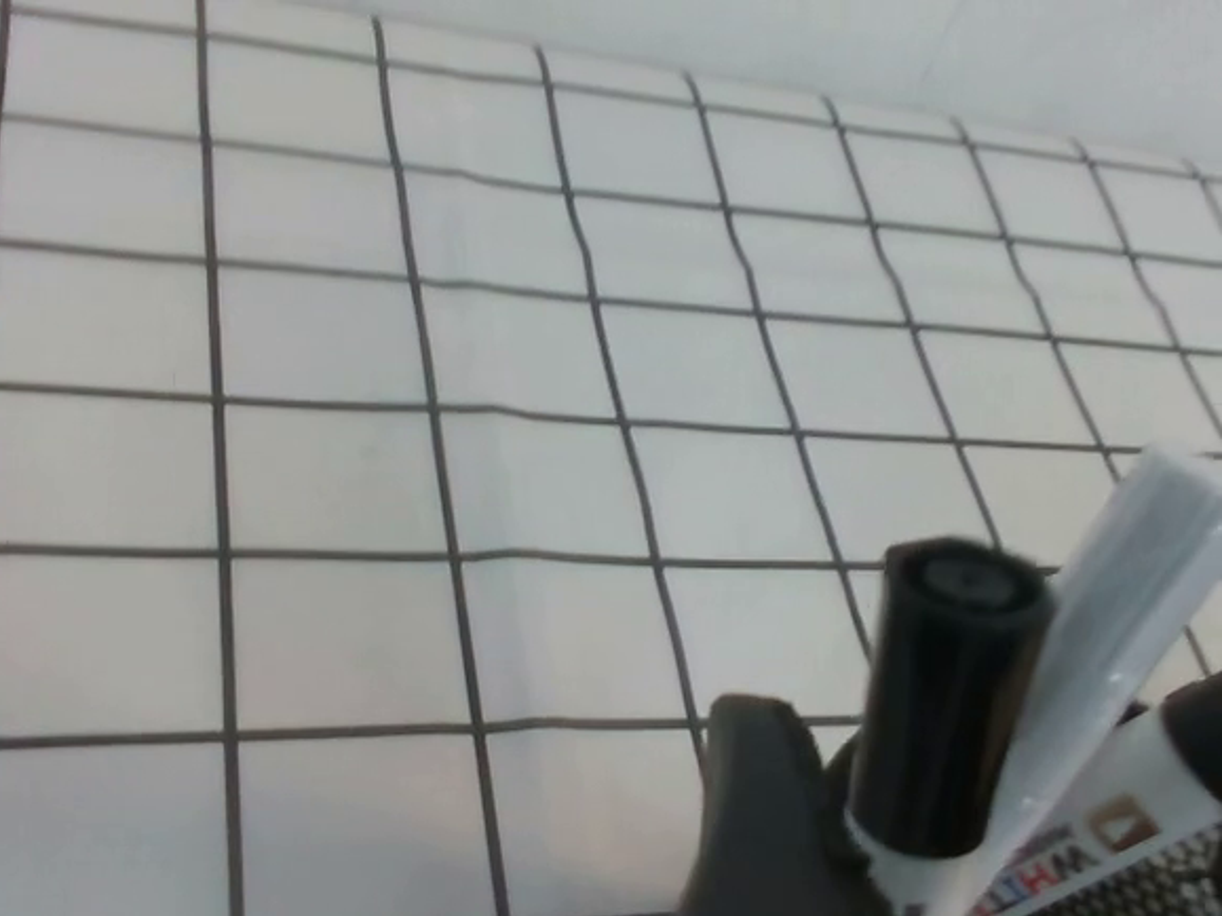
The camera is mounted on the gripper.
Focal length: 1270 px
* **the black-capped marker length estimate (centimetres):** 3.8
